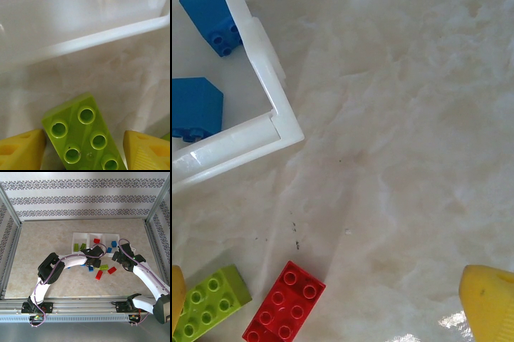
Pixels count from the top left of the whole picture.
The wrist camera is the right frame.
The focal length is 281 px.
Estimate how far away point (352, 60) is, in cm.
22.9
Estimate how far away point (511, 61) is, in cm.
21.3
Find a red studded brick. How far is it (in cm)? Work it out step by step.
Location: (283, 303)
Edges: (264, 298), (303, 322)
Size in pixels = √((303 - 264)² + (322 - 298)²) = 46 px
Real size ≈ 3.1 cm
Depth = focal length · real size / size in pixels = 281 · 3.1 / 46 = 18.9 cm
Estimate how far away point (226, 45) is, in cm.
23.0
